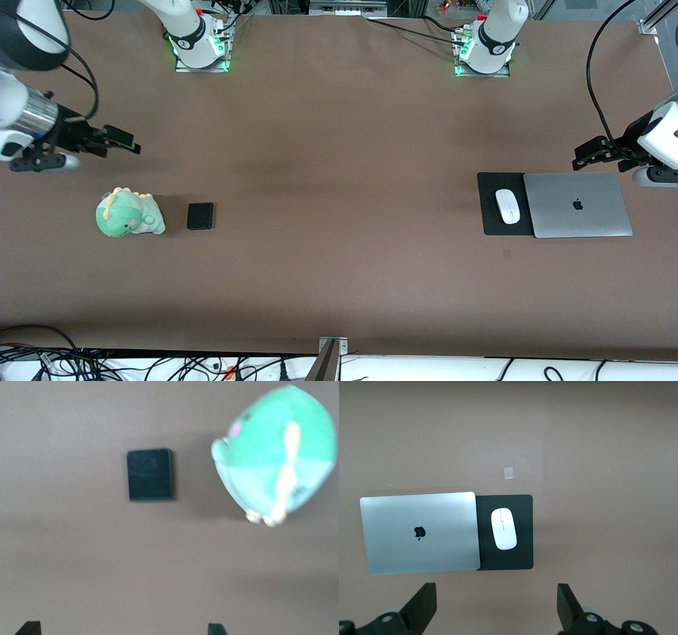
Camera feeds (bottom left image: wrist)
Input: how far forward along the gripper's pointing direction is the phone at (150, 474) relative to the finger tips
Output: 0.306m
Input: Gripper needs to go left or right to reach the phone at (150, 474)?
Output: right
